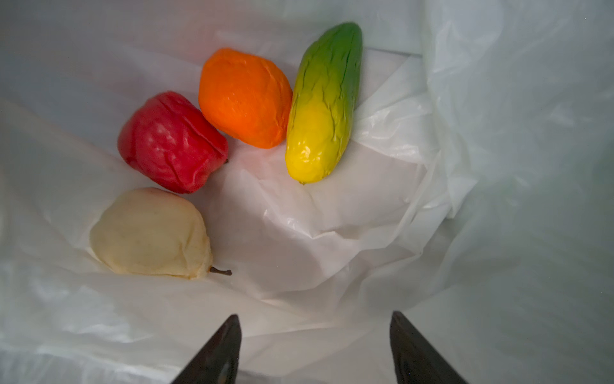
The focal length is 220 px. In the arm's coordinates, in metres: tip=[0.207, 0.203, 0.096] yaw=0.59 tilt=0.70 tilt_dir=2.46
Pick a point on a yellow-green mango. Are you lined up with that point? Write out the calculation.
Yellow-green mango: pixel (323, 106)
Where the gripper would land, going straight down: (334, 288)
Error right in the image ≈ 0.003 m
Error up in the image ≈ 0.121 m
Image right, in the arm's axes = (cos(yaw), sin(yaw)) = (cos(0.59), sin(0.59)) = (0.831, 0.556)
Image up, in the arm's axes = (-sin(yaw), cos(yaw)) = (-0.556, 0.831)
Move = error right * image right + error up * image up = 0.003 * (0.831, 0.556) + 0.121 * (-0.556, 0.831) = (-0.065, 0.102) m
Target = tip + move = (0.207, 0.203) + (-0.065, 0.102) = (0.142, 0.305) m
Distance to move = sqrt((-0.065)^2 + 0.102^2) = 0.121 m
Lined up (within 0.02 m)? 0.121 >= 0.02, so no
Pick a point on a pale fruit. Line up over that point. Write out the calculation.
Pale fruit: pixel (151, 232)
Where the gripper would land, going straight down: (334, 288)
Error right in the image ≈ -0.122 m
Error up in the image ≈ 0.041 m
Image right, in the arm's axes = (cos(yaw), sin(yaw)) = (cos(0.59), sin(0.59)) = (0.831, 0.556)
Image up, in the arm's axes = (-sin(yaw), cos(yaw)) = (-0.556, 0.831)
Move = error right * image right + error up * image up = -0.122 * (0.831, 0.556) + 0.041 * (-0.556, 0.831) = (-0.124, -0.034) m
Target = tip + move = (0.207, 0.203) + (-0.124, -0.034) = (0.083, 0.169) m
Distance to move = sqrt((-0.124)^2 + (-0.034)^2) = 0.129 m
Lined up before moving (within 0.02 m)? 0.129 >= 0.02, so no
